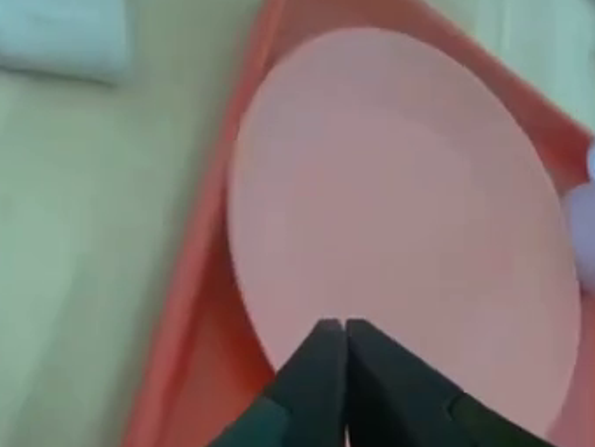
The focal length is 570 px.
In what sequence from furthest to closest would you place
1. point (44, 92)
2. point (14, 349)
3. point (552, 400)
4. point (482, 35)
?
point (482, 35)
point (552, 400)
point (44, 92)
point (14, 349)

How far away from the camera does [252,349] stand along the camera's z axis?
25.5 centimetres

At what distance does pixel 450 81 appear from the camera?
0.359m

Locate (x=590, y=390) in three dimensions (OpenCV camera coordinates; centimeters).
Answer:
(20.3, 11.5, 38.4)

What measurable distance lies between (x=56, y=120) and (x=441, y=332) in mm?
220

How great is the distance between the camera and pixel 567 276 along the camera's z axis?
371 mm

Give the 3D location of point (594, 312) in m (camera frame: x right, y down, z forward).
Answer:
(0.214, 0.064, 0.405)

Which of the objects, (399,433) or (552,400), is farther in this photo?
(552,400)

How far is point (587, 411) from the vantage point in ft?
1.232

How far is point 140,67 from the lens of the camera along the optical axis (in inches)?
10.40

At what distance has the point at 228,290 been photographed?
0.257 metres

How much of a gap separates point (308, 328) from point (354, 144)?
11.4 cm

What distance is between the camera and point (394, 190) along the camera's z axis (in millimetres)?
324

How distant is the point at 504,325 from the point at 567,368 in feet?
0.153

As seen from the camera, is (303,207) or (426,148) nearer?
(303,207)

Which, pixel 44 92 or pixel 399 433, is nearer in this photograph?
pixel 399 433

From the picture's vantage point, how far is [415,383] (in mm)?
76

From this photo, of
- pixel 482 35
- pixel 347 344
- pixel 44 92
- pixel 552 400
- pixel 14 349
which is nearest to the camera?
pixel 347 344

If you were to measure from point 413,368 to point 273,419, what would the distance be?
0.083 feet

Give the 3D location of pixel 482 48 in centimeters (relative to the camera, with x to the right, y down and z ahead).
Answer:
(12.3, -11.6, 38.4)

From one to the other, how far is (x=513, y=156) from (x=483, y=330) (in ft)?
0.391

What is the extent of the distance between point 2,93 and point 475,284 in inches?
10.42

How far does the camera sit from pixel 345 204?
302 mm
